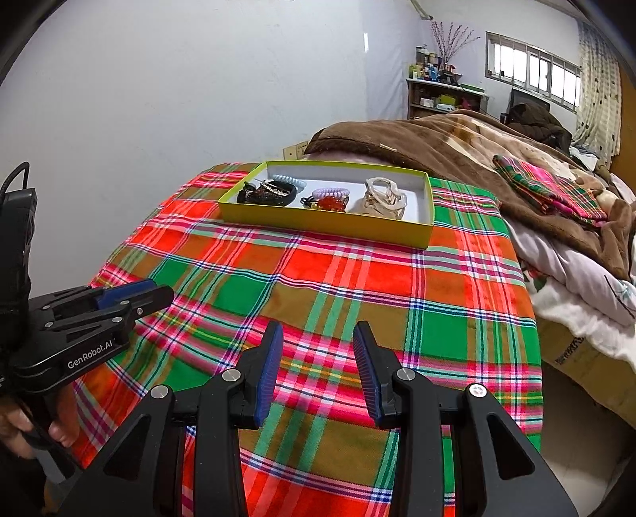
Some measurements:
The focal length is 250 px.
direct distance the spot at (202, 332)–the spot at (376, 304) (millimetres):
160
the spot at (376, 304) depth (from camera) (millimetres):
212
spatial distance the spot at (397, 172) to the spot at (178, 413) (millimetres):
386
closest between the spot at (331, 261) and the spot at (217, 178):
spot at (331, 261)
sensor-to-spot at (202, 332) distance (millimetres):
203
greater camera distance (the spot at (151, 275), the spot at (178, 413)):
spot at (151, 275)
